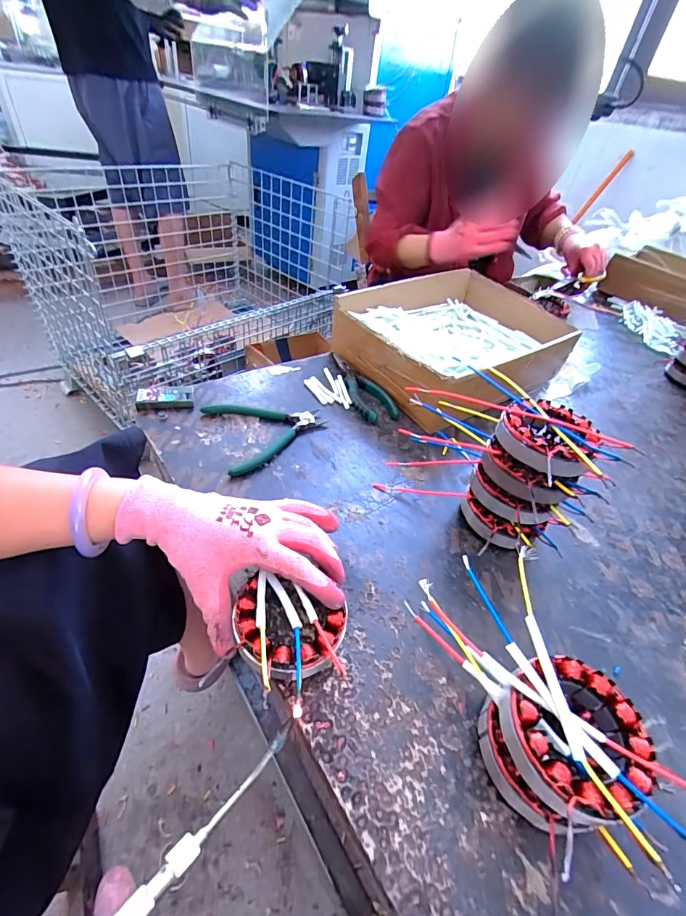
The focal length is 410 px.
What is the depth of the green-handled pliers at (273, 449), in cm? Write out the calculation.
Edge pixels: (202, 415), (315, 416)
Real span parallel to the image plane ≈ 13.8 cm
Span in the image = √((315 - 202)² + (416 - 415)²) = 113 px
Distance = focal length · real span / span in the image = 410 · 13.8 / 113 = 50.1 cm
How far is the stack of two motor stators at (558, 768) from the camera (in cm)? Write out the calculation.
Edge pixels: (513, 688), (598, 825)
Real span parallel to the image plane ≈ 10.8 cm
Span in the image = √((598 - 513)² + (825 - 688)²) = 161 px
Distance = focal length · real span / span in the image = 410 · 10.8 / 161 = 27.5 cm
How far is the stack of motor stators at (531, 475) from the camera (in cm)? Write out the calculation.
Edge pixels: (513, 403), (513, 550)
Real span parallel to the image plane ≈ 14.7 cm
Span in the image = 550 - 403 = 147 px
Distance = focal length · real span / span in the image = 410 · 14.7 / 147 = 41.0 cm
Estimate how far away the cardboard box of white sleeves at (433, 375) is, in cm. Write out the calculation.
Edge pixels: (353, 369), (569, 324)
Real span parallel to the image plane ≈ 35.3 cm
Span in the image = √((569 - 353)² + (369 - 324)²) = 221 px
Distance = focal length · real span / span in the image = 410 · 35.3 / 221 = 65.5 cm
